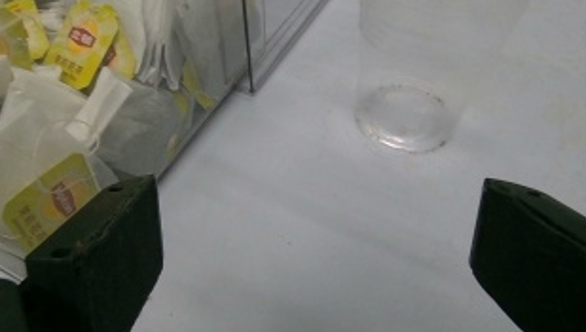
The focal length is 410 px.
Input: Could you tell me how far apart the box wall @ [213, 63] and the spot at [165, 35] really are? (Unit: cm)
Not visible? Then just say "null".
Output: about 3.0 centimeters
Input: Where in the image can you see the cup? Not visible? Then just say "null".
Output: [410, 44]
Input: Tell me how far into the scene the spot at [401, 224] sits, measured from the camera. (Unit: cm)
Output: about 17.2 centimeters
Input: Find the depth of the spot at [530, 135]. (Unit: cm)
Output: about 20.3 centimeters
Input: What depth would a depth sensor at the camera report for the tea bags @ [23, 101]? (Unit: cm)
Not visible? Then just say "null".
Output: about 13.0 centimeters
